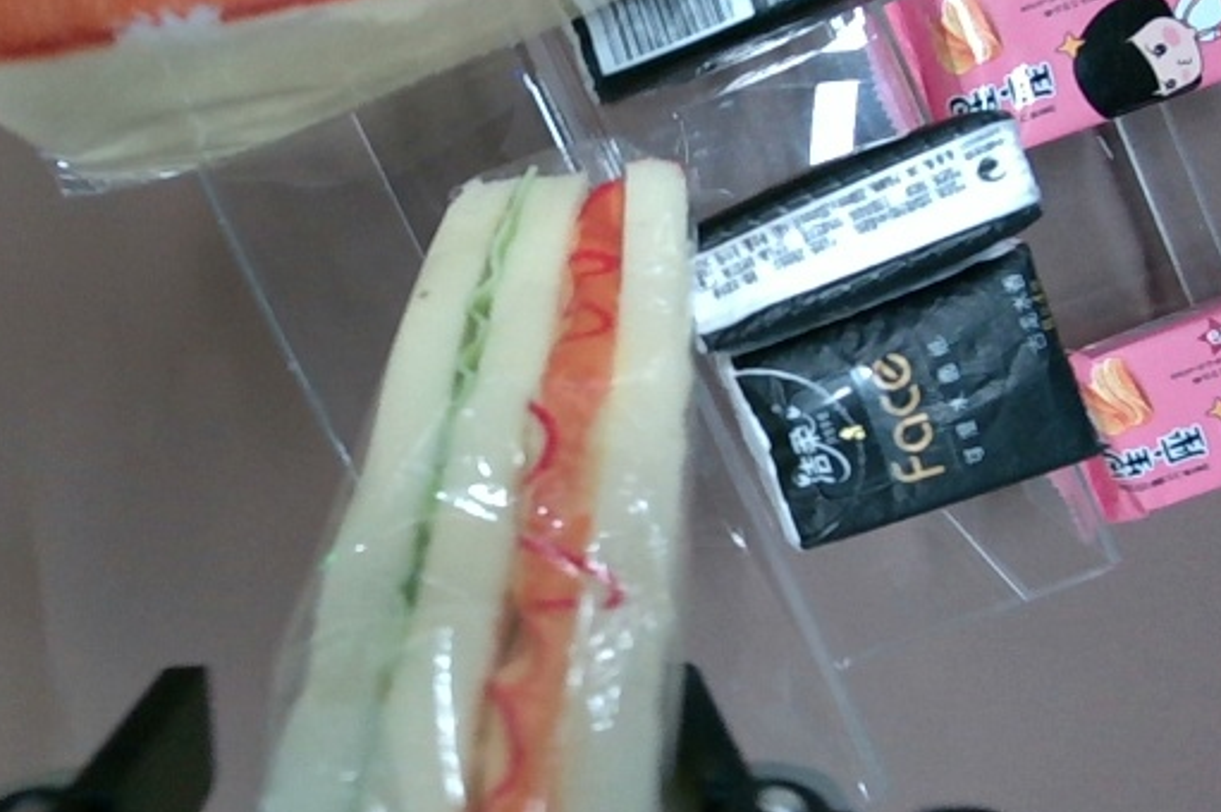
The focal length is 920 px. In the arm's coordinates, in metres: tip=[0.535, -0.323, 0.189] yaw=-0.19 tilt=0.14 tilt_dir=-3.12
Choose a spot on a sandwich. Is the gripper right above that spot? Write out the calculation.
Sandwich: at (488, 681)
Spot straight below the gripper: (437, 687)
Offset right in the picture ≈ 0.014 m
Offset up in the picture ≈ 0.017 m
Picture right, in the arm's axes = (cos(yaw), sin(yaw)) = (cos(-0.19), sin(-0.19)) = (0.982, -0.189)
Picture up, in the arm's axes = (-sin(yaw), cos(yaw)) = (0.189, 0.982)
Move = offset right × picture right + offset up × picture up = 0.014 × (0.982, -0.189) + 0.017 × (0.189, 0.982) = (0.017, 0.014) m
Target = tip + move = (0.535, -0.323) + (0.017, 0.014) = (0.552, -0.309) m
Distance to move = √(0.017² + 0.014²) = 0.022 m
Lined up (within 0.02 m)? 0.022 ≥ 0.02, so no
